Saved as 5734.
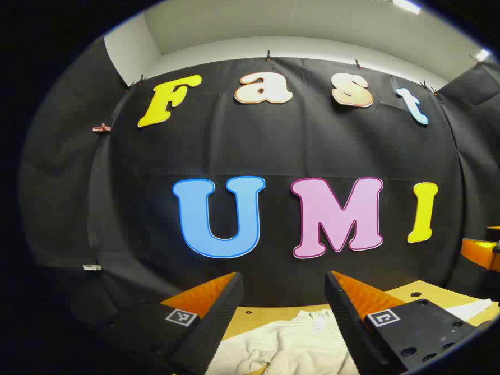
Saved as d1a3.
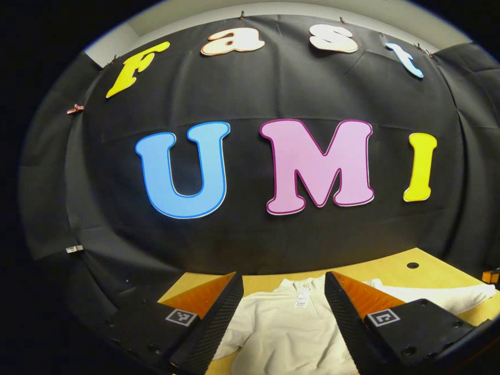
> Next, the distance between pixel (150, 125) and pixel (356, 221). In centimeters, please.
approximately 81.2 centimeters
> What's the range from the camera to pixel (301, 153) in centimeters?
approximately 49.3 centimeters
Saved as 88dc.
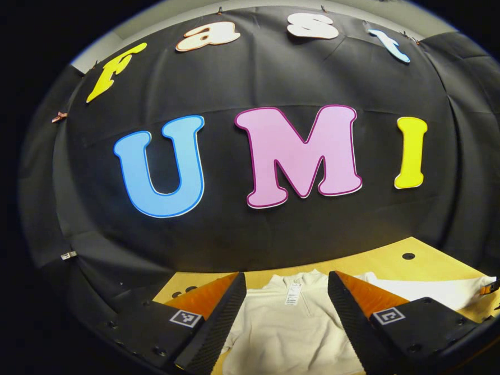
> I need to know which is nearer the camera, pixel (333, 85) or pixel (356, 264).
pixel (333, 85)
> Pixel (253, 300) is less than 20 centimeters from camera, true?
no
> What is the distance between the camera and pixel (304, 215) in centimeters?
approximately 52.0 centimeters
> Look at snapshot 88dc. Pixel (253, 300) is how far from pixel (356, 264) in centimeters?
approximately 39.2 centimeters
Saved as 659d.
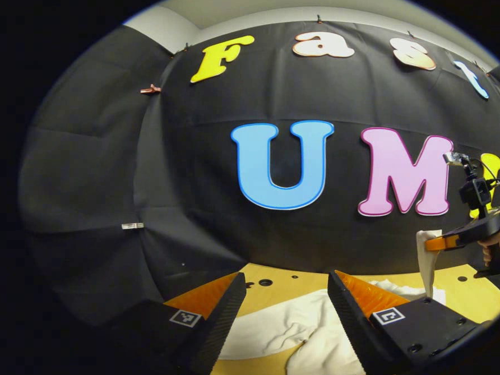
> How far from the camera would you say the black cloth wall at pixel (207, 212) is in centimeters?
approximately 72.1 centimeters
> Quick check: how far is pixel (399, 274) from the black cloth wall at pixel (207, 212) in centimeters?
approximately 83.8 centimeters
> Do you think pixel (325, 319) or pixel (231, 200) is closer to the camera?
pixel (325, 319)
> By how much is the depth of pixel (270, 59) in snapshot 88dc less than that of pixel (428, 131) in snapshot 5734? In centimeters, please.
8.7 centimeters
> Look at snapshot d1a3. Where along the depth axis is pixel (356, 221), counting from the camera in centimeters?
approximately 51.4 centimeters
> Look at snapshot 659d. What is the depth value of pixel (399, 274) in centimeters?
approximately 42.9 centimeters
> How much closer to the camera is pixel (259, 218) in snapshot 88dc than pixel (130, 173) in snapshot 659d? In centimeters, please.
9.9 centimeters
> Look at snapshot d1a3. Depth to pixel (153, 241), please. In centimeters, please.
approximately 61.8 centimeters
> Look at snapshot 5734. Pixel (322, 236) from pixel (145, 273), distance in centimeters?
approximately 77.3 centimeters
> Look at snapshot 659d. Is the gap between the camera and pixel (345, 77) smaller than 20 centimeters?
no
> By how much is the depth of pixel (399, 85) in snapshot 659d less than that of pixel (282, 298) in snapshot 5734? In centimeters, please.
22.3 centimeters
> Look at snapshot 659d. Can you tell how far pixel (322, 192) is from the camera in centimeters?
approximately 51.9 centimeters
